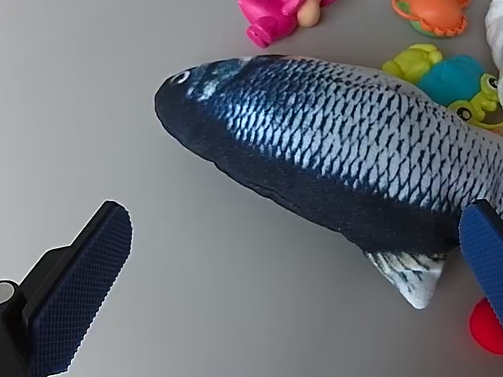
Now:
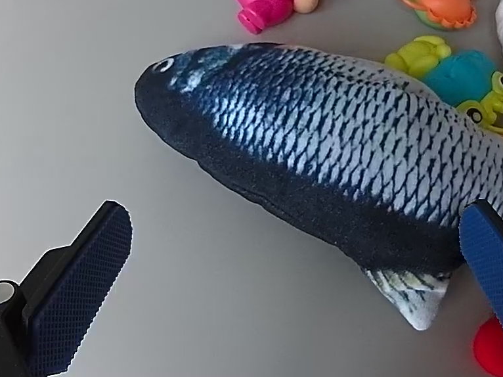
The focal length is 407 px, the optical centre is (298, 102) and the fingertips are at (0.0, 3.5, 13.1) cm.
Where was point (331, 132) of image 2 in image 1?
[332, 130]
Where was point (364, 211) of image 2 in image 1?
[363, 198]
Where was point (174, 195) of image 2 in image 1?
[192, 194]
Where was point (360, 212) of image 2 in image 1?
[359, 200]
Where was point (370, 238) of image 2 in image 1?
[369, 223]
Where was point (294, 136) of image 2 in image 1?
[299, 135]
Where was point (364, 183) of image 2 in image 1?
[361, 174]
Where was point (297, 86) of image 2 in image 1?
[301, 91]
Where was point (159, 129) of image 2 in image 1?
[178, 135]
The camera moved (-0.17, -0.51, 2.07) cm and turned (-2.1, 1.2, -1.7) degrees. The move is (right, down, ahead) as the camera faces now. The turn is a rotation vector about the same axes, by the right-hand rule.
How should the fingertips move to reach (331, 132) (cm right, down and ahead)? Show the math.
Same point in image 1: (332, 130)
Lens distortion: small
Without the rotation = (332, 130) rotated by (2.1, -1.2, 1.7) degrees = (323, 116)
Parallax in y = 116 - 132 = -16 px
Pixels from centre = 116 - 102 = 14 px
Depth = (focal length * move down - pixels from centre * move ahead) / parallax = (407 * (-0.51) - 14 * 2.07) / (-16) = (-207.57 - 28.98) / (-16) = -236.55 / (-16) = 14.8 cm
Right of the camera = (x - centre x) * depth / focal length = (331 - 298) * 14.8 / 407 = 1.2 cm
Down from the camera = (y - centre y) * depth / focal length = (132 - 102) * 14.8 / 407 = 1.1 cm
From the fingertips = (right, down, depth) - fingertips = (1.2, 1.1, 14.8) - (0.0, 3.5, 13.1) = (1.2, -2.4, 1.7) cm
Between the fingers? no
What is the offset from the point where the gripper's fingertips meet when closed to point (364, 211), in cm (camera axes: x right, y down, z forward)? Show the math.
Same point in image 1: (363, 198)
Lens distortion: small
Without the rotation = (363, 198) rotated by (2.1, -1.2, 1.7) degrees = (351, 184)
Parallax in y = 184 - 211 = -27 px
Pixels from centre = 184 - 102 = 82 px
Depth = (focal length * move down - pixels from centre * move ahead) / parallax = (407 * (-0.51) - 82 * 2.07) / (-27) = (-207.57 - 169.74) / (-27) = -377.31 / (-27) = 14.0 cm
Right of the camera ~ 2.4 cm
Down from the camera ~ 3.9 cm
From the fingertips = (right, down, depth) - fingertips = (2.4, 3.9, 14.0) - (0.0, 3.5, 13.1) = (2.4, 0.4, 0.9) cm
Between the fingers? maybe
